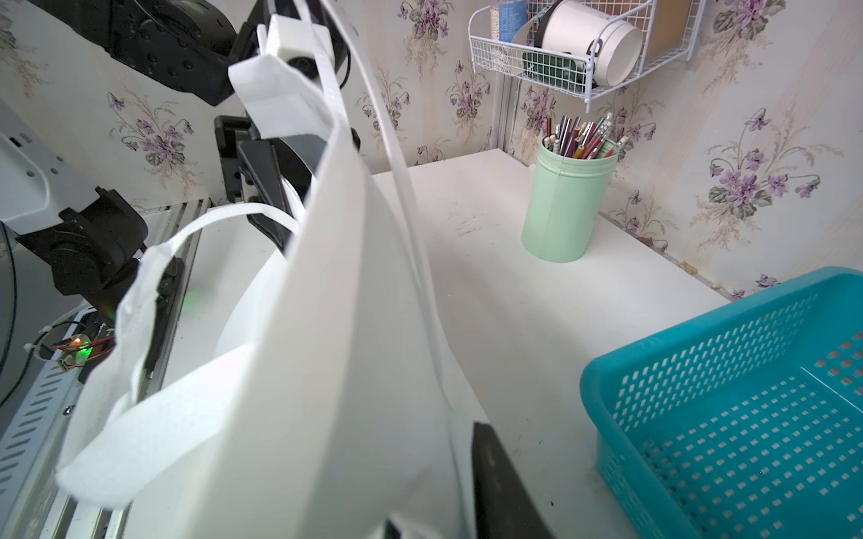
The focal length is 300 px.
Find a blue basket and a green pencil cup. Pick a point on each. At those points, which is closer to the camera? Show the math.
Blue basket: pixel (723, 407), depth ≈ 31.0 cm
Green pencil cup: pixel (571, 182), depth ≈ 40.0 cm
Compare the depths: 31.0 < 40.0
Answer: blue basket
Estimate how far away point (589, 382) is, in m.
0.220
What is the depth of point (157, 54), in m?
0.225
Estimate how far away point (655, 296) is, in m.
0.423
